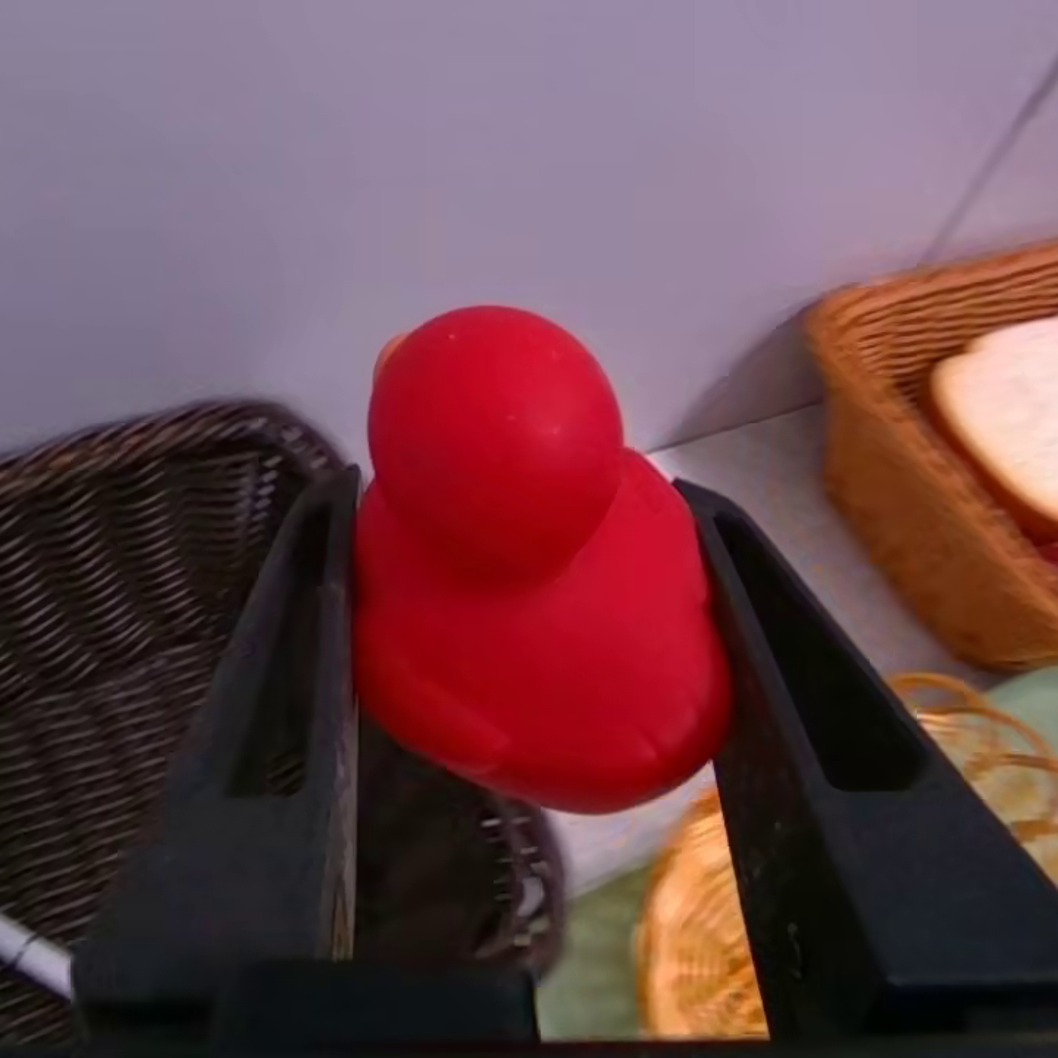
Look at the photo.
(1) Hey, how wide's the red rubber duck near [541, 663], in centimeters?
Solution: 4.2 cm.
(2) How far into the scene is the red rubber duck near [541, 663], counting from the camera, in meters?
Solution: 0.106 m.
